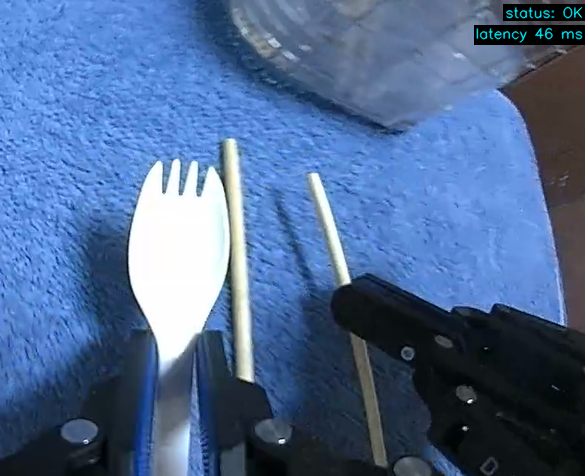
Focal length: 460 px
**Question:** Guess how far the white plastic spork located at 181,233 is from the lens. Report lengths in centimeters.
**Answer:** I'd estimate 11.9 cm.

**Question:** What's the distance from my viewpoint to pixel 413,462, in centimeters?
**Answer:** It's roughly 7.7 cm from the lens.

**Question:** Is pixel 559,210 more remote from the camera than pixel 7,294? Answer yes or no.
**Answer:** yes

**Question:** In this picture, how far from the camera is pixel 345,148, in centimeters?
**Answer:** I'd estimate 23.0 cm.

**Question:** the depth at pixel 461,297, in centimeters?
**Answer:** Around 26.9 cm.

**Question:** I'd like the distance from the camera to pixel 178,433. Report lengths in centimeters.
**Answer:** It's about 11.7 cm away.

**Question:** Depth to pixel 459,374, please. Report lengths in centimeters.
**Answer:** I'd estimate 12.9 cm.

